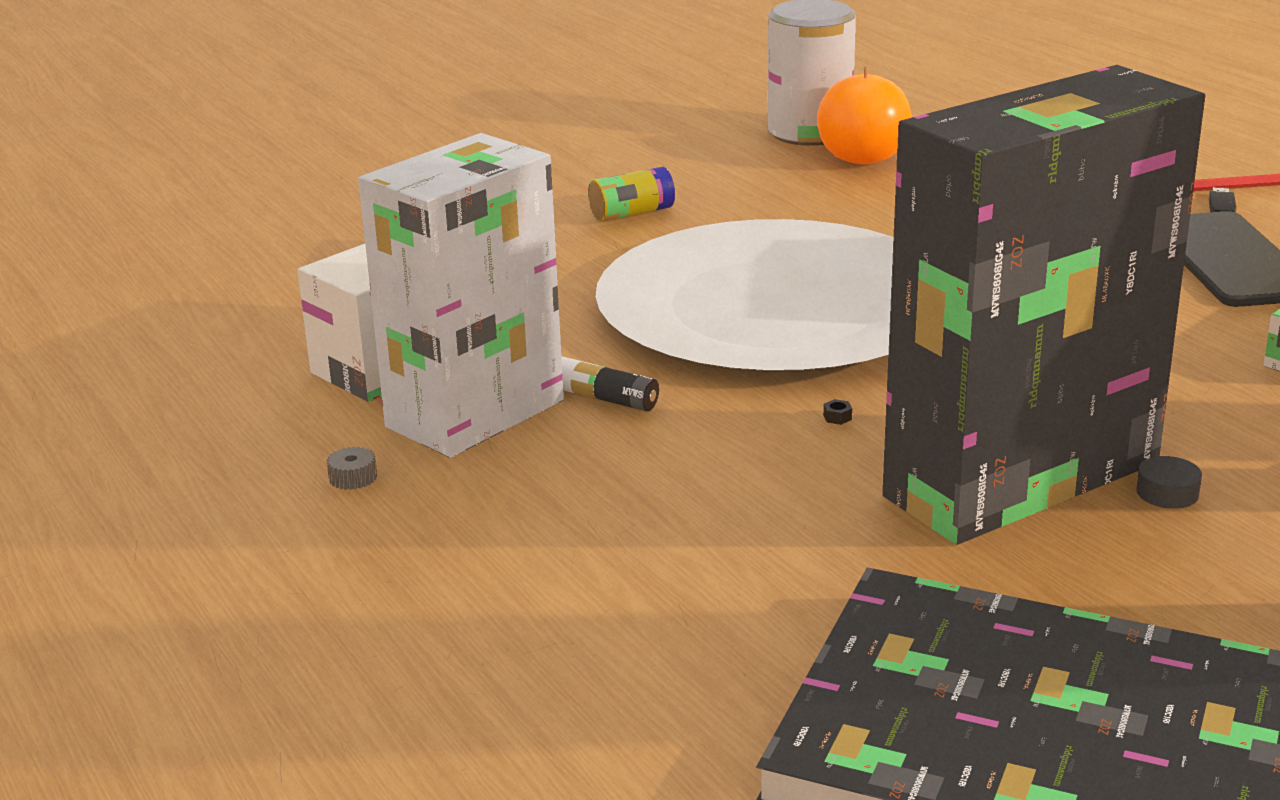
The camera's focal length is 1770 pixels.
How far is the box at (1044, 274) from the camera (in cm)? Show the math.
Actual span ≈ 23.7 cm
Opposite edges: (1034, 512), (1053, 81)
Span in pixels = sqrt((1053 - 1034)^2 + (512 - 81)^2) = 431 px
Distance from the camera = focal length * actual span / span in pixels = 1770 * 23.7 / 431 = 97.3 cm
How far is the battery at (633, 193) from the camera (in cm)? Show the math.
Actual span ≈ 6.8 cm
Opposite edges: (589, 202), (673, 185)
Span in pixels = sqrt((673 - 589)^2 + (202 - 185)^2) = 86 px
Distance from the camera = focal length * actual span / span in pixels = 1770 * 6.8 / 86 = 140.0 cm
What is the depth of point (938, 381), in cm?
94.1
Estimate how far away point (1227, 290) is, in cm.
122.9
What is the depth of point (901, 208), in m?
0.927
